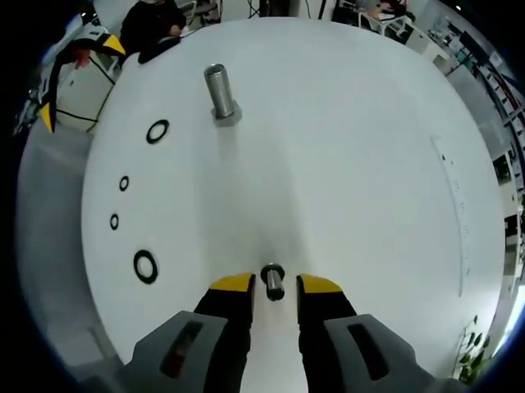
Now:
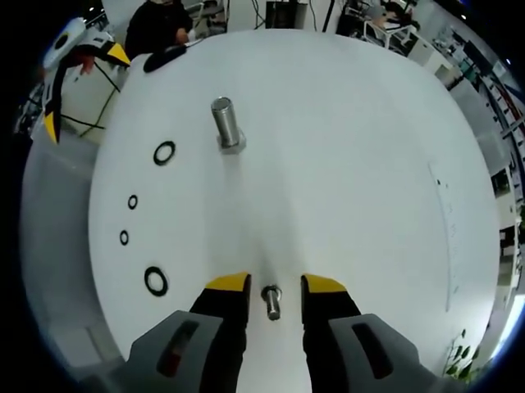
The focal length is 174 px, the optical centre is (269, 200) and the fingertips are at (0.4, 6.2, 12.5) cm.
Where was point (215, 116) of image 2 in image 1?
[208, 83]
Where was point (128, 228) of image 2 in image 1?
[118, 210]
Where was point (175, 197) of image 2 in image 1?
[167, 173]
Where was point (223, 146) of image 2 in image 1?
[217, 117]
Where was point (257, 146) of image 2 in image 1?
[253, 118]
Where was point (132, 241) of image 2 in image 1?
[122, 224]
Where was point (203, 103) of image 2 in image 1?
[197, 83]
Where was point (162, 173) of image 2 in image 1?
[154, 151]
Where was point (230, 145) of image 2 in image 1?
[225, 116]
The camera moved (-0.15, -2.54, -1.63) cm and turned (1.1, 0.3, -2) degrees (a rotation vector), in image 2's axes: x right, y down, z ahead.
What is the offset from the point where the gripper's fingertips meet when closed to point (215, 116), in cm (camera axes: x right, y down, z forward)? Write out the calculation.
In image 1: (208, 83)
Lens distortion: too large to triangulate
Estimated depth ≈ 13.6 cm
Right of the camera ≈ -4.8 cm
Down from the camera ≈ -7.4 cm
Offset = (right, down, depth) - fingertips = (-4.8, -7.4, 13.6) - (0.4, 6.2, 12.5) = (-5.2, -13.6, 1.1) cm
Between the fingers? no
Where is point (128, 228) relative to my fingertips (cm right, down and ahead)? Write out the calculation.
In image 1: (118, 210)
Lens distortion: too large to triangulate
Estimated depth ≈ 16.2 cm
Right of the camera ≈ -17.5 cm
Down from the camera ≈ 3.5 cm
Offset = (right, down, depth) - fingertips = (-17.5, 3.5, 16.2) - (0.4, 6.2, 12.5) = (-17.9, -2.7, 3.7) cm
Between the fingers? no
